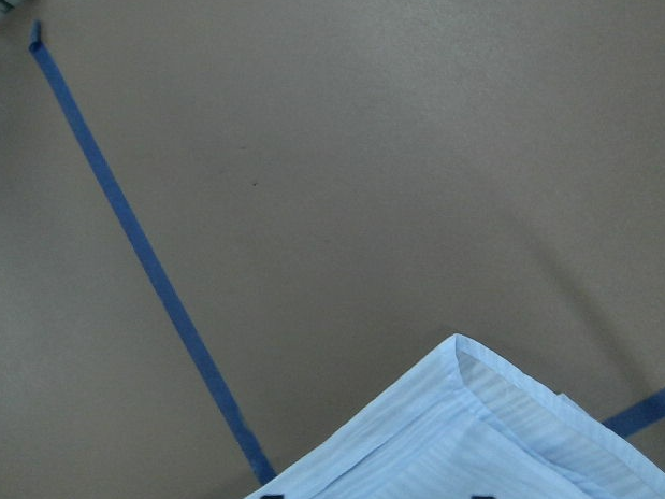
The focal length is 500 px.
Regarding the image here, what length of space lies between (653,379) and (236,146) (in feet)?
0.736

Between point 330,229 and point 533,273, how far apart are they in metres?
0.098

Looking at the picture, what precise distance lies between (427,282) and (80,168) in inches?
8.30

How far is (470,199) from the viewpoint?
9.23 inches

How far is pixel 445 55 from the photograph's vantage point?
0.799 ft

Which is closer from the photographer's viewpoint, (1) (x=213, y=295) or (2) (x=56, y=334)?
(1) (x=213, y=295)

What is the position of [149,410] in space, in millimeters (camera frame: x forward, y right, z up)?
(268, -98, -86)

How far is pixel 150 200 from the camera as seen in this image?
0.911 feet

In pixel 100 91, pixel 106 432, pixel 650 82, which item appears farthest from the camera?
pixel 100 91

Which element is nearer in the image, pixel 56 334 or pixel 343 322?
pixel 343 322

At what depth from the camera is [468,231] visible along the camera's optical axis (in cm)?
23.3

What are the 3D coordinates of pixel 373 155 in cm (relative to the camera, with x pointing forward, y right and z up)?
(24.9, 2.0, 4.7)

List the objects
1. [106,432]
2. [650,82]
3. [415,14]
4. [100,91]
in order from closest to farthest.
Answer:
[650,82]
[415,14]
[106,432]
[100,91]

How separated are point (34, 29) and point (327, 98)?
200 millimetres

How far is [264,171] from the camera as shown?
0.861ft

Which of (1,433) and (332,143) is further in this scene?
(1,433)

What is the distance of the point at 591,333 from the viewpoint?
0.216 m

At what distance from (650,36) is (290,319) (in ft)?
0.694

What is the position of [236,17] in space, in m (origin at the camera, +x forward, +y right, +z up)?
(0.273, -0.052, 0.127)

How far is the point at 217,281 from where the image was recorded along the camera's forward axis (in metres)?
0.264

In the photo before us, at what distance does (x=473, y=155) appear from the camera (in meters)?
0.236

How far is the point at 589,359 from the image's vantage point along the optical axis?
0.706ft

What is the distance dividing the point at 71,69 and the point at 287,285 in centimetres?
19.2
